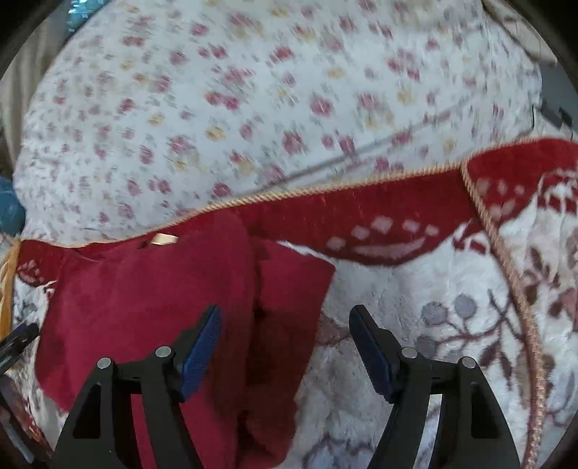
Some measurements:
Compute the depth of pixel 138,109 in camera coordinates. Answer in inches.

9.3 inches.

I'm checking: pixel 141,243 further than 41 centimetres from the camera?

No.

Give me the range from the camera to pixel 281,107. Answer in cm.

23.7 centimetres.

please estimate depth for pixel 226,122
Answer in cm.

24.7 centimetres.

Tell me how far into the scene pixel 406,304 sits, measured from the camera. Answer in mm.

156 millimetres.

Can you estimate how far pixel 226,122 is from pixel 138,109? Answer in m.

0.160 metres.

